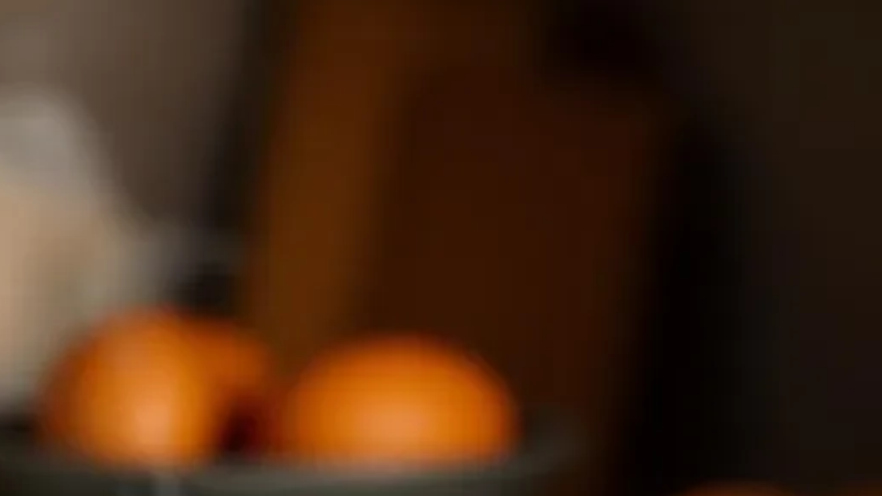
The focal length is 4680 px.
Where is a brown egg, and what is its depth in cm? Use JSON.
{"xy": [393, 407], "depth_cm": 115.8}
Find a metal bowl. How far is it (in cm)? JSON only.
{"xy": [283, 484], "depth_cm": 113.9}
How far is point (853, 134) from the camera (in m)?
1.312
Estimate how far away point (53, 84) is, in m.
1.370
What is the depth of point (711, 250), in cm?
135.7
